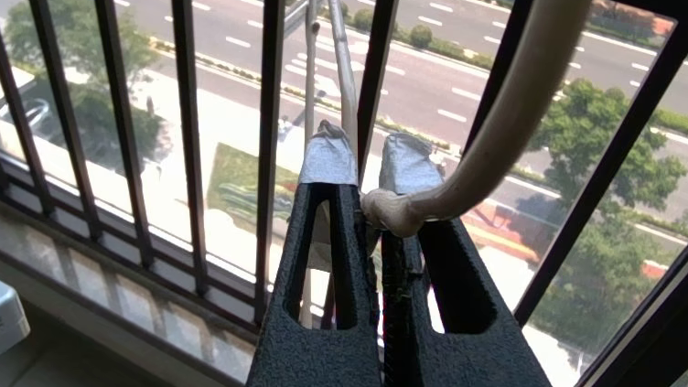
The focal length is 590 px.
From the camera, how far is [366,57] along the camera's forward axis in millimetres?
681

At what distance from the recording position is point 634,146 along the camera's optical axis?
0.630 m

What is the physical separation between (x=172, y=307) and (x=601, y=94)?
912 millimetres

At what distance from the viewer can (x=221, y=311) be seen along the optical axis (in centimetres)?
111.8

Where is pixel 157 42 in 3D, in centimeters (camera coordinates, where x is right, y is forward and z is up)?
(-27.0, 85.4, 21.9)

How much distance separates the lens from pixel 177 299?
46.43 inches

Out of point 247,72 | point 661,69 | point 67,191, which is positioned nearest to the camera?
point 661,69

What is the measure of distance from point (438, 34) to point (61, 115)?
2.448 feet

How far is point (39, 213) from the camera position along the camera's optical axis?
1241 millimetres

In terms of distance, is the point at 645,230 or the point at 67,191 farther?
the point at 67,191

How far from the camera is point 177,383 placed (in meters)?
1.290

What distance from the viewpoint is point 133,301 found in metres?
1.208

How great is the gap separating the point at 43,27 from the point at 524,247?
809 millimetres

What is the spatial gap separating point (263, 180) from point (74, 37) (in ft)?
1.332

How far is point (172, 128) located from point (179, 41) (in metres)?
0.200

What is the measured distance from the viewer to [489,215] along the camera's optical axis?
2.501 ft

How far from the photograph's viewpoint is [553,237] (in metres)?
0.742

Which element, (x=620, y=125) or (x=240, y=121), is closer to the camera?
(x=620, y=125)

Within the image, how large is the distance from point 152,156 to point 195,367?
42.2 centimetres

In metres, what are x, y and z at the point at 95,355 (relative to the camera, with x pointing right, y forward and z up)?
(-0.562, 1.343, -0.370)

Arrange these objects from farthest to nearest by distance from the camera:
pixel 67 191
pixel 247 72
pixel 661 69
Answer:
pixel 67 191 > pixel 247 72 > pixel 661 69

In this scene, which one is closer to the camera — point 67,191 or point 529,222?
point 529,222

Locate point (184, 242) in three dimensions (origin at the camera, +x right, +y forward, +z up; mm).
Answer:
(-313, 1171, -99)
